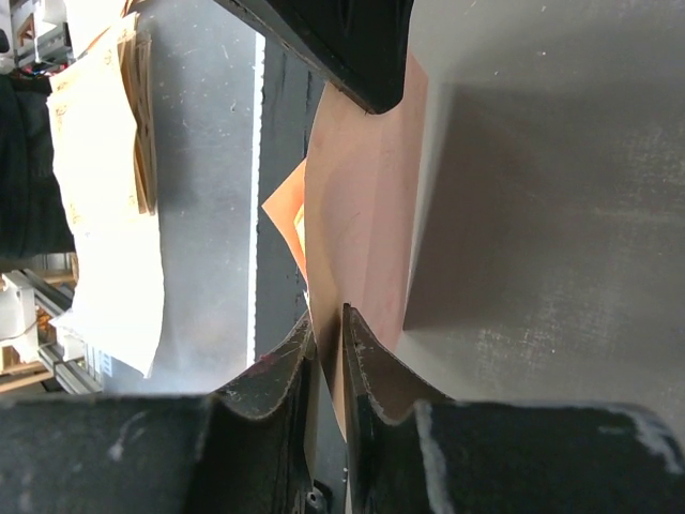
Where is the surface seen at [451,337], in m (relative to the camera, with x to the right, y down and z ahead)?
(0.068, 0.048, 0.261)

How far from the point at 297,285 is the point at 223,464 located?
0.987 ft

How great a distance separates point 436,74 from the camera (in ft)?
0.816

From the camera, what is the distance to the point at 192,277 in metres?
0.450

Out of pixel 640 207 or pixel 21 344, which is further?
pixel 21 344

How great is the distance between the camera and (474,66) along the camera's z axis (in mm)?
233

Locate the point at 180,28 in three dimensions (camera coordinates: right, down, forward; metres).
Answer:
(-0.162, -0.231, 0.414)

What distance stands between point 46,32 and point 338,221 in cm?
69.8

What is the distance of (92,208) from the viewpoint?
533 millimetres

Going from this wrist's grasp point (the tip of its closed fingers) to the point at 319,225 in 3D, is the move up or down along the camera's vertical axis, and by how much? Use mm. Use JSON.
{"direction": "up", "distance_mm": 31}

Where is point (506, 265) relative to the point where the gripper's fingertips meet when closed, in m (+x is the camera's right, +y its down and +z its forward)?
(0.095, -0.018, 0.084)

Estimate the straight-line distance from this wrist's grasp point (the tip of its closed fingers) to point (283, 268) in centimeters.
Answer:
20.7

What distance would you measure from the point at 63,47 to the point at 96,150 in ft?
0.668

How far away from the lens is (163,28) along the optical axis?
434mm

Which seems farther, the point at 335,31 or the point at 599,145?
the point at 599,145

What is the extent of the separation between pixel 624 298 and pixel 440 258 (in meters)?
0.098

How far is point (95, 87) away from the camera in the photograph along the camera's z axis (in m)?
0.477

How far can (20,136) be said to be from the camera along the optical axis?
29.63 inches

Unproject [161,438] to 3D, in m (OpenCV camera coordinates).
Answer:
(-0.014, 0.013, 0.032)

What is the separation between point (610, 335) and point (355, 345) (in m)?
0.155

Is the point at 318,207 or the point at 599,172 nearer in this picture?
the point at 318,207

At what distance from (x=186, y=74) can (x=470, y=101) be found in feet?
0.996

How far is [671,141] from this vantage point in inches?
7.10

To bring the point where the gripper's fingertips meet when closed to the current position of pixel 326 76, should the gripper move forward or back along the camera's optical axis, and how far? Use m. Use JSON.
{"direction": "back", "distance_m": 0.030}

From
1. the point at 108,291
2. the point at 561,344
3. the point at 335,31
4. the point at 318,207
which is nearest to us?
the point at 335,31

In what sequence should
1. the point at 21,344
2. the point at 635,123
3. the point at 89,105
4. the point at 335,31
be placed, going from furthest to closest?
the point at 21,344, the point at 89,105, the point at 635,123, the point at 335,31

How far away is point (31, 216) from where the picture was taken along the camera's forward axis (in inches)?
31.22
